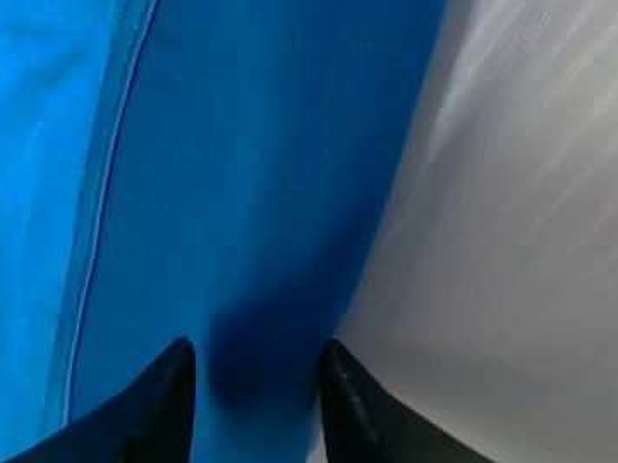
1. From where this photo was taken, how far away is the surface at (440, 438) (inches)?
I'd estimate 3.5 inches.
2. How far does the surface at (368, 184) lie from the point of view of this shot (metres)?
0.131 metres, roughly.
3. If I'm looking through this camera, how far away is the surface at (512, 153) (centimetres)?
The camera is 11.8 centimetres from the surface at (512, 153).
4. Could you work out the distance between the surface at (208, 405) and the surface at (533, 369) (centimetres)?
About 7.4 centimetres, straight-line.
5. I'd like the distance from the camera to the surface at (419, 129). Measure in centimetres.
Around 12.6 centimetres.
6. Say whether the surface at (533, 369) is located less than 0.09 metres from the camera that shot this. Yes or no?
no
